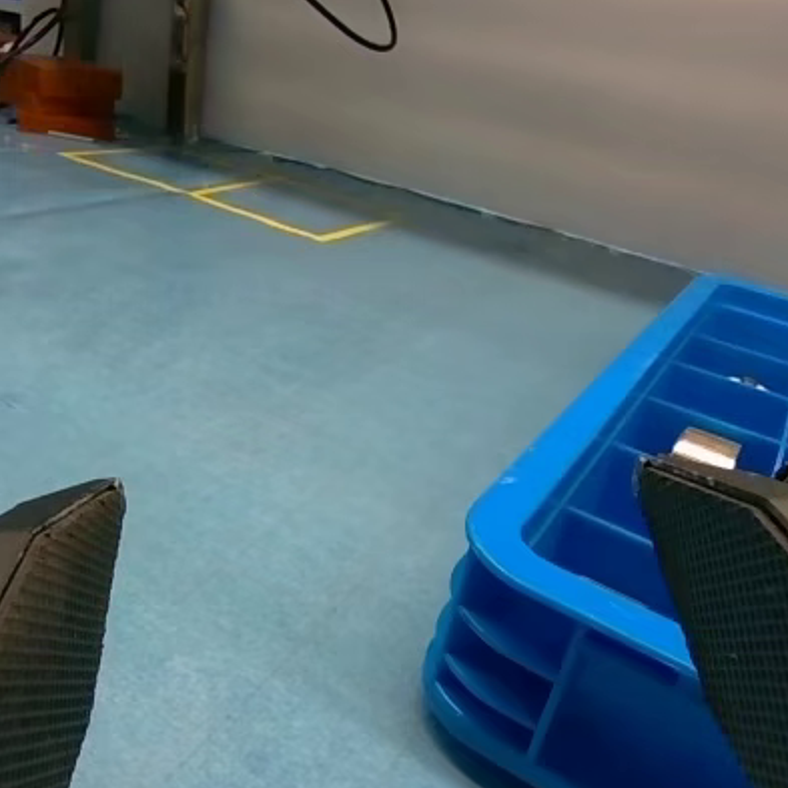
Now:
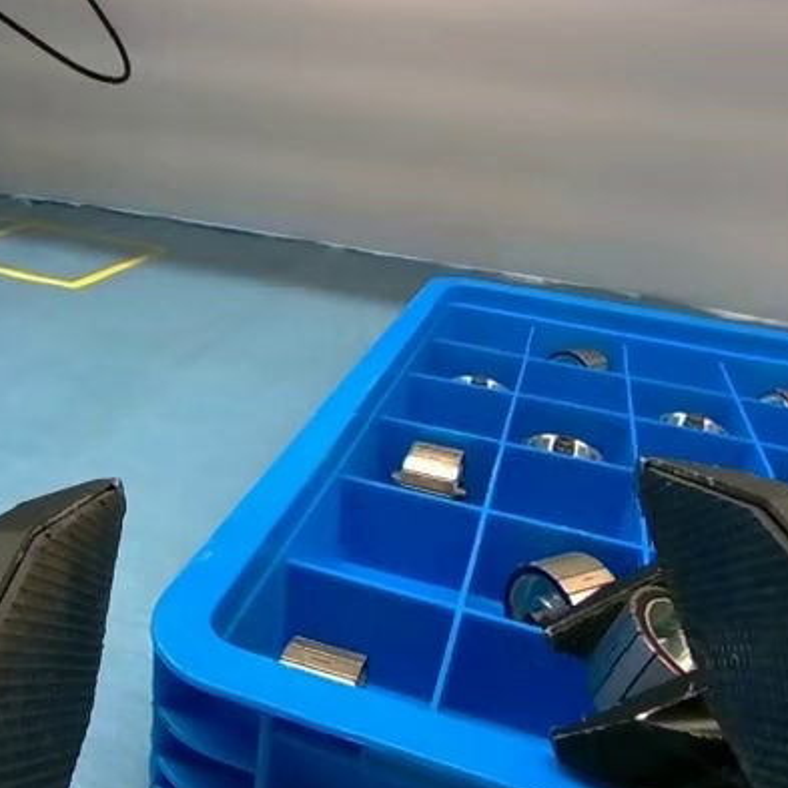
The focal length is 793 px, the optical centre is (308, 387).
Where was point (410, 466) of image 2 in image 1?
[681, 449]
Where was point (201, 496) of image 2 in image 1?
[450, 445]
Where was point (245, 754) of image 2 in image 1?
[548, 662]
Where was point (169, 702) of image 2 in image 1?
[470, 602]
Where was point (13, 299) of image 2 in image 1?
[266, 244]
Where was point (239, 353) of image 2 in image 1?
[481, 324]
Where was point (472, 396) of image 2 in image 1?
[745, 395]
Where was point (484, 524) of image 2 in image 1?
hidden
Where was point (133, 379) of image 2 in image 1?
[380, 331]
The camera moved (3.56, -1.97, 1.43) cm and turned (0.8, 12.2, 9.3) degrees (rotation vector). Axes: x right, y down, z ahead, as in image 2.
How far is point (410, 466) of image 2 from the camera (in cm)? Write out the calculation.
Same point in image 1: (681, 449)
Lens distortion: small
Without the rotation = (681, 449) rotated by (-0.8, -12.2, -9.3) degrees = (497, 412)
Shift in x = 497 - 410 = 87 px
Pixels from centre = 497 - 308 = 189 px
Depth = (focal length * move right - pixels from centre * move ahead) / shift = (793 * 3.56 - 189 * 1.43) / 87 = (2823.08 - 270.27) / 87 = 2552.81 / 87 = 29.3 cm
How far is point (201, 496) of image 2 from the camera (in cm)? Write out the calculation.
Same point in image 1: (450, 445)
Lens distortion: small
Without the rotation = (450, 445) rotated by (-0.8, -12.2, -9.3) degrees = (289, 445)
Shift in x = 289 - 201 = 88 px
Pixels from centre = 289 - 308 = -19 px
Depth = (focal length * move right - pixels from centre * move ahead) / shift = (793 * 3.56 - (-19) * 1.43) / 88 = (2823.08 - (-27.17)) / 88 = 2850.25 / 88 = 32.4 cm
